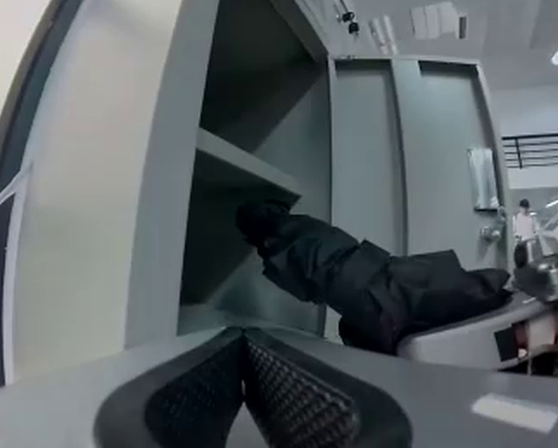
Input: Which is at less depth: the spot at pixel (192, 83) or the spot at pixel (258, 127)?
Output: The spot at pixel (192, 83)
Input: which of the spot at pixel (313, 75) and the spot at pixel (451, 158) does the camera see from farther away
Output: The spot at pixel (313, 75)
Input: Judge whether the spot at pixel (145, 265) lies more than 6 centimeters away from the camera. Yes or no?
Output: Yes
